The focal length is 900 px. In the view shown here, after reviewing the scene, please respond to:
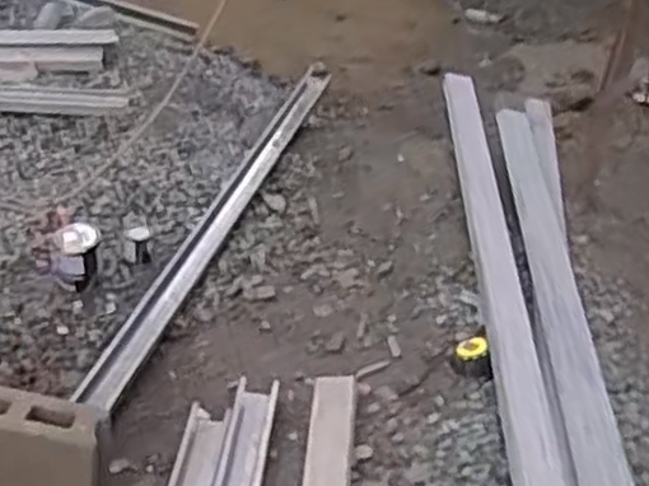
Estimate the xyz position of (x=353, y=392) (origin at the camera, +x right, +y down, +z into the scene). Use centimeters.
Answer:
(5.6, 29.7, 183.4)

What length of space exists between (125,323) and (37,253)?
373 millimetres

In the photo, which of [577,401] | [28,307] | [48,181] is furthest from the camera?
[48,181]

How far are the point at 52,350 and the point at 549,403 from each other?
1.037m

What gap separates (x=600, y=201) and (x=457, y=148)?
40.8 centimetres

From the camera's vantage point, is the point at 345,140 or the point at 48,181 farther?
the point at 345,140

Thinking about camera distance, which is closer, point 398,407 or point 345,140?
point 398,407

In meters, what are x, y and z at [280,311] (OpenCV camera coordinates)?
(-0.104, 0.159, 2.134)

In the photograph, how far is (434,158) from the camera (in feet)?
8.422

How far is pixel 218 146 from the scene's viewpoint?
262.5cm

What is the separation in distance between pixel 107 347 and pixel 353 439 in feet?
1.857

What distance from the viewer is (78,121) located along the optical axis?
8.928 ft

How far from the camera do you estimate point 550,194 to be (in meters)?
2.222

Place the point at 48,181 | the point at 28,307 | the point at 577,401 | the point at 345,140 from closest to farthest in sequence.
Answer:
the point at 577,401
the point at 28,307
the point at 48,181
the point at 345,140

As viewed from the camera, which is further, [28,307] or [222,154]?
[222,154]

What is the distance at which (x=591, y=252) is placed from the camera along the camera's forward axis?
2.244 metres

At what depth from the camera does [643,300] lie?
85.20 inches

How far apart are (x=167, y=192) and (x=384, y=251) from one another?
62.4 centimetres

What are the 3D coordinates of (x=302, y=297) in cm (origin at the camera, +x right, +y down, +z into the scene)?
(-5.4, 12.8, 217.0)

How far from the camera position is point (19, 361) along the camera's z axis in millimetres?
1934

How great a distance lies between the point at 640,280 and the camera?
222.1 cm

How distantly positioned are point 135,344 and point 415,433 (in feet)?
2.063

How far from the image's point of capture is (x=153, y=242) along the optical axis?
2.251m
